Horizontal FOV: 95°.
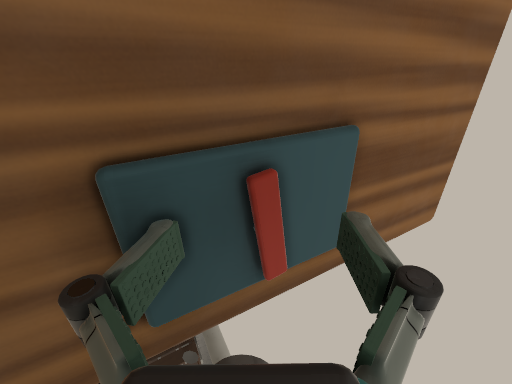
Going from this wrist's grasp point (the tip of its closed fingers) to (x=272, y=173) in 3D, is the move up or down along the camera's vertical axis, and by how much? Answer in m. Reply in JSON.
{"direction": "up", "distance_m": 0.034}

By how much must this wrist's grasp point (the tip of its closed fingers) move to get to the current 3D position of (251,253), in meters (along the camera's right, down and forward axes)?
(-0.003, 0.024, 0.044)

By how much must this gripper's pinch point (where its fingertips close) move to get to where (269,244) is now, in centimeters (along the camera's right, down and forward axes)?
(1.0, 1.4, 3.0)

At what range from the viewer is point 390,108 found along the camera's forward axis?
20.6 cm

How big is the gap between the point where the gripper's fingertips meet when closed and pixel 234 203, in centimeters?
2.7

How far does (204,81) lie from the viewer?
12.7 cm

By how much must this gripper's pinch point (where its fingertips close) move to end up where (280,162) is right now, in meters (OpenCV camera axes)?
(0.017, -0.042, 0.023)

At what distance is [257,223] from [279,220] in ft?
0.054

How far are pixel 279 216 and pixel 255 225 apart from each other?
0.056ft

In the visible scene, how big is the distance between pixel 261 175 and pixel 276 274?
0.279ft

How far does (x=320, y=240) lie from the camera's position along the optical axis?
21.4cm

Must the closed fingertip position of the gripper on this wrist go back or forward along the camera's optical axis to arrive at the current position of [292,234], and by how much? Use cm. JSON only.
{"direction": "forward", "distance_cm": 5.8}

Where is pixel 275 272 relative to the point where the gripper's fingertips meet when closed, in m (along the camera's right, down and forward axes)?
(0.016, 0.039, 0.046)

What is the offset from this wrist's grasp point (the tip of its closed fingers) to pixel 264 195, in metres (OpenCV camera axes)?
(0.006, -0.020, 0.011)

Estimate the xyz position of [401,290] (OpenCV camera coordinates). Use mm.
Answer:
(51, 34, 83)

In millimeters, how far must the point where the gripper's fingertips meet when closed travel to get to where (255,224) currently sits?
21

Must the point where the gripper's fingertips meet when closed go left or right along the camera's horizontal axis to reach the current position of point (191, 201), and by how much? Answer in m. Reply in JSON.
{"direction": "left", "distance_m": 0.037}

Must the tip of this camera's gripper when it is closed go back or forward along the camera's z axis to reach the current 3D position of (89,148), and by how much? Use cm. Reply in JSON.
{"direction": "back", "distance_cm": 2.0}

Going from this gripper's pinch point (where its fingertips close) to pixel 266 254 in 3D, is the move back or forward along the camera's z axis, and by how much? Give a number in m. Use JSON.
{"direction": "forward", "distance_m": 0.033}

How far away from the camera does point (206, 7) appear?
11.4cm
